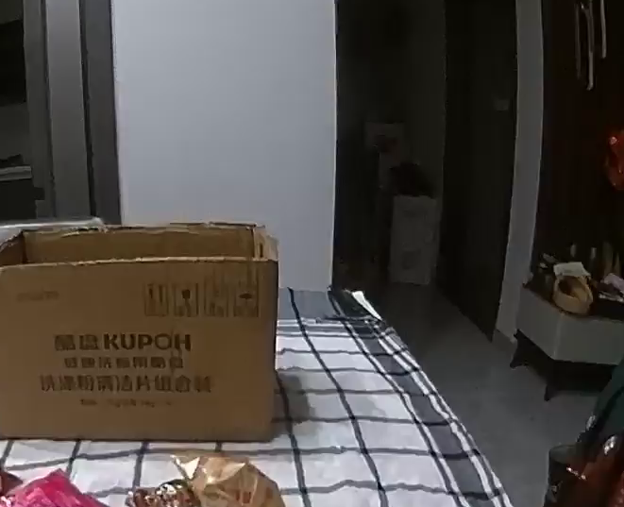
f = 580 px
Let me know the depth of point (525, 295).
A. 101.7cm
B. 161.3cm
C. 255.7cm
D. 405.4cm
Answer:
C.
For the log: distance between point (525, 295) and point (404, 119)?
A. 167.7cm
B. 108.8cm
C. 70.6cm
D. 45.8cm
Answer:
A.
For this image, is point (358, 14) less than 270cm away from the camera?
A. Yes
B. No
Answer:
B.
